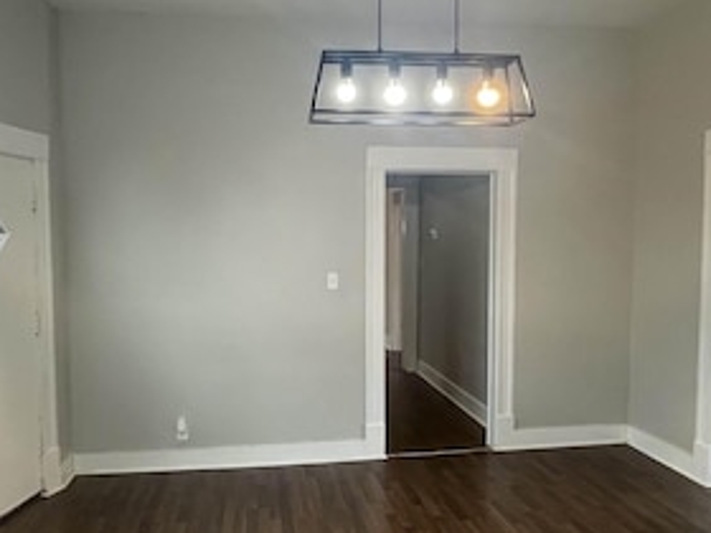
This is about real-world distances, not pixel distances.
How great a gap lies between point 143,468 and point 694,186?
4014 millimetres

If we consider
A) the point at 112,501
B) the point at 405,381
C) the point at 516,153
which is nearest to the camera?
the point at 112,501

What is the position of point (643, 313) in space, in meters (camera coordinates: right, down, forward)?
(2.06, 0.34, 4.71)

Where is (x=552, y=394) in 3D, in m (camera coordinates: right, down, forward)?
(1.44, 0.95, 4.80)

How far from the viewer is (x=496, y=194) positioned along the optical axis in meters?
4.70

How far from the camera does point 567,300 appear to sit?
15.7 feet

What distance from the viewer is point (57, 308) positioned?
13.1 feet

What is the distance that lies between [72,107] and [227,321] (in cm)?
169

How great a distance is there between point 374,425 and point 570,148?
7.94 ft

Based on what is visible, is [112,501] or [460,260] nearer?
[112,501]

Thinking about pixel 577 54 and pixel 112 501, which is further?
pixel 577 54

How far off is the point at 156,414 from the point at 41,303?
3.47 feet

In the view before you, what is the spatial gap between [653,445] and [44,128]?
4.52 metres

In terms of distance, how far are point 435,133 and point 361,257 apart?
3.29 feet

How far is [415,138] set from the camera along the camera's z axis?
179 inches

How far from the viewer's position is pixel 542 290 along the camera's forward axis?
15.6ft

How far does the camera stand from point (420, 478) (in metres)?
4.21

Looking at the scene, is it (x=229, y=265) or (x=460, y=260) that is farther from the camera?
(x=460, y=260)

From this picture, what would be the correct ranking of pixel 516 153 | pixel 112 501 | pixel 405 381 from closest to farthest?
pixel 112 501
pixel 516 153
pixel 405 381

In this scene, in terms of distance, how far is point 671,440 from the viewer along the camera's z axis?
4.40 metres

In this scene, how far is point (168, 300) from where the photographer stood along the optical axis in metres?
4.30

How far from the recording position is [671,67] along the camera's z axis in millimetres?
4402

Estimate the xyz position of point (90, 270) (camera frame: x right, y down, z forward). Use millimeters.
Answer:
(-1732, 30, 4216)
